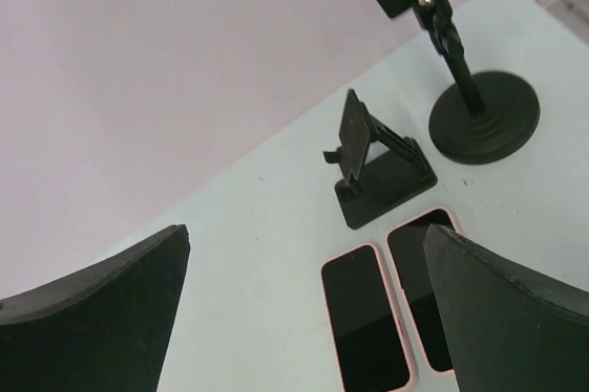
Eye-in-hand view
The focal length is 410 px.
[request] With col = int(2 * x / width), which index would the pink-cased phone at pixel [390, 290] get, column 1 or column 0?
[reply] column 1
[request] From the point of view of a person staring straight into this camera, is the stand at pixel [487, 114] toward their right or left?
[reply] left
